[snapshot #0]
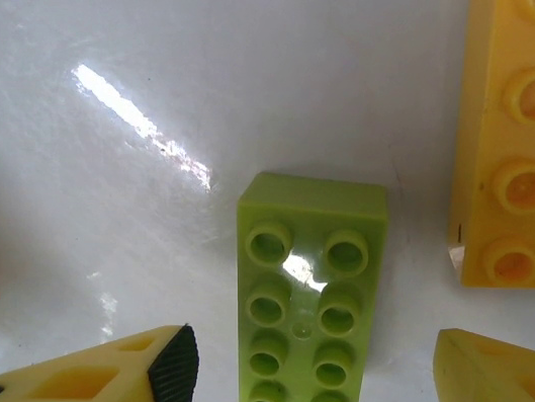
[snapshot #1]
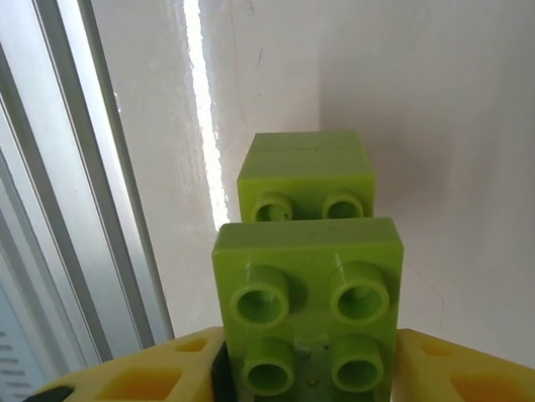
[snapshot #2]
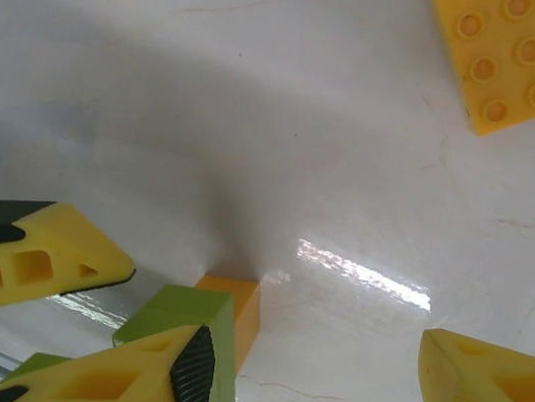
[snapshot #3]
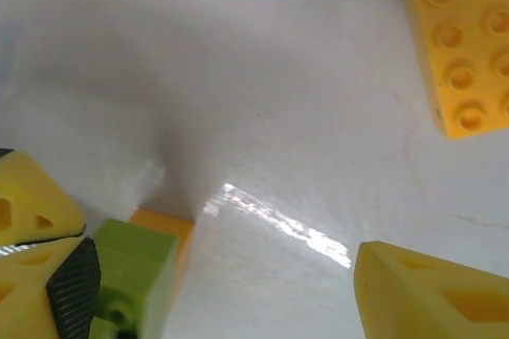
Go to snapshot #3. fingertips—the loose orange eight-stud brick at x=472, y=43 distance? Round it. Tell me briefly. My estimate: 12 centimetres.
